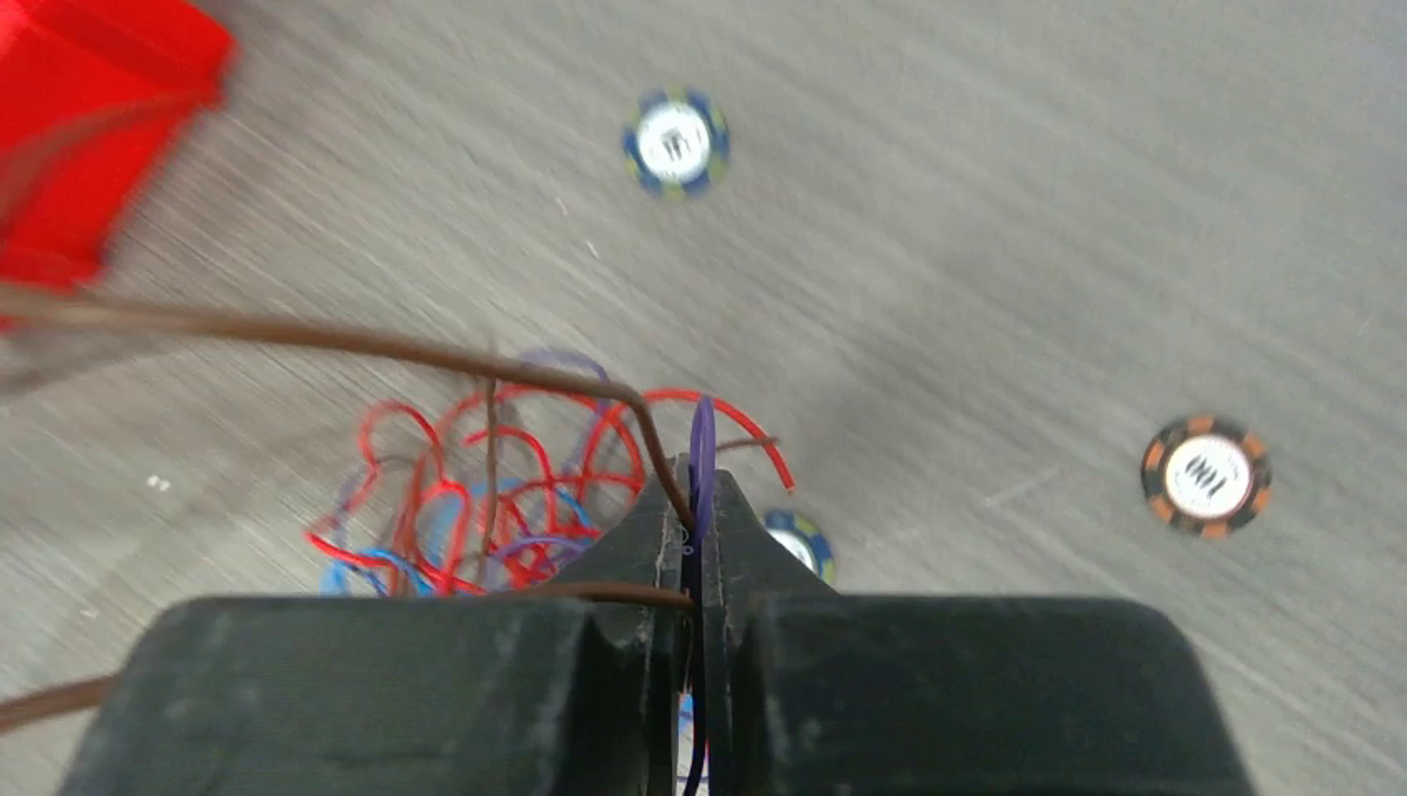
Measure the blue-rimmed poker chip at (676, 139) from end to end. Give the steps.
Actual span ≈ 4.3 cm
Edge pixels: (676, 88), (676, 198)
Apparent span = 198 − 88 = 110 px
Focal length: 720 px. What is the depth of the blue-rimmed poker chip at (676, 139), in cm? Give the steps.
Depth = focal length × actual span / apparent span = 720 × 4.3 / 110 = 28.1 cm
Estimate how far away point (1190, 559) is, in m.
0.245
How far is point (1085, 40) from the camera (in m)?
0.255
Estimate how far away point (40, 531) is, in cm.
30.1
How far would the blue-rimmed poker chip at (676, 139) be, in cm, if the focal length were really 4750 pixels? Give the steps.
Depth = focal length × actual span / apparent span = 4750 × 4.3 / 110 = 185.7 cm
